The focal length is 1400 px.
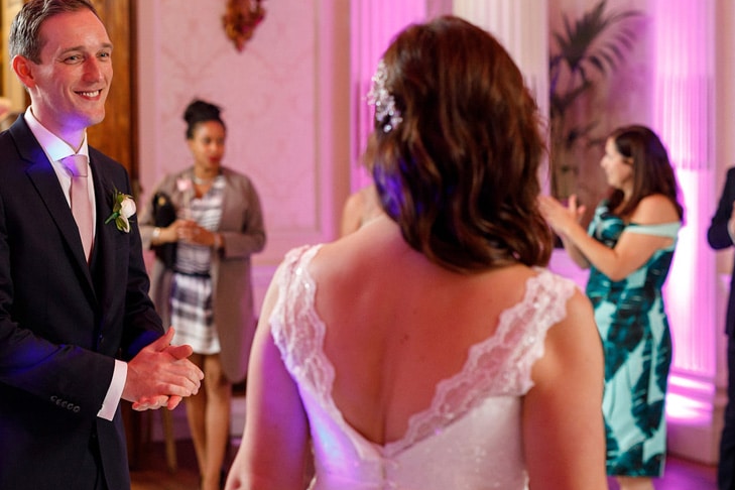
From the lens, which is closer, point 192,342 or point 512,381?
point 512,381

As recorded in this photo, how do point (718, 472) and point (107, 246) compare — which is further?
point (718, 472)

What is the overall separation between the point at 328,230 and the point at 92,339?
566cm

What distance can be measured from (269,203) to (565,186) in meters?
1.78

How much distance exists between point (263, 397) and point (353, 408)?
131 millimetres

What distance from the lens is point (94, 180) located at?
273 cm

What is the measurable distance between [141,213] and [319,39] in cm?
209

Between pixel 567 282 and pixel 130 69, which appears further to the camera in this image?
pixel 130 69

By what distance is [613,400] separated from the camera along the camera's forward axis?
16.5ft

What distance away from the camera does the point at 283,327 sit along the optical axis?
5.73ft

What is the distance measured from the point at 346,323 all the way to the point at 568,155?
22.6 feet

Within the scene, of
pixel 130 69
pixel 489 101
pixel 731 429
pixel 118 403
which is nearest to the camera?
pixel 489 101

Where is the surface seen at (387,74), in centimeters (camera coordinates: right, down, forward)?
(2, -20, 167)

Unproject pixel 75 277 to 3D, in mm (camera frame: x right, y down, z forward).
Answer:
(-552, 62, 2622)

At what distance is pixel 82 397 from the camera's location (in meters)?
2.51

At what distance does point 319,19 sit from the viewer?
817 cm

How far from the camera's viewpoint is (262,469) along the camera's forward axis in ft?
5.83

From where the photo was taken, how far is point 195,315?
6.19m

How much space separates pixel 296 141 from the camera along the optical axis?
8159 millimetres

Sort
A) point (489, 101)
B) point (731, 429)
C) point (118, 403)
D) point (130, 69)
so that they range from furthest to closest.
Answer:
point (130, 69)
point (731, 429)
point (118, 403)
point (489, 101)

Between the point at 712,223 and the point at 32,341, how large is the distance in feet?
13.2

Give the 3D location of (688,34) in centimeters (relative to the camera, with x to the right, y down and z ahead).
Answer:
(169, -111, 754)

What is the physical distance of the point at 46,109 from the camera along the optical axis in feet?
8.70
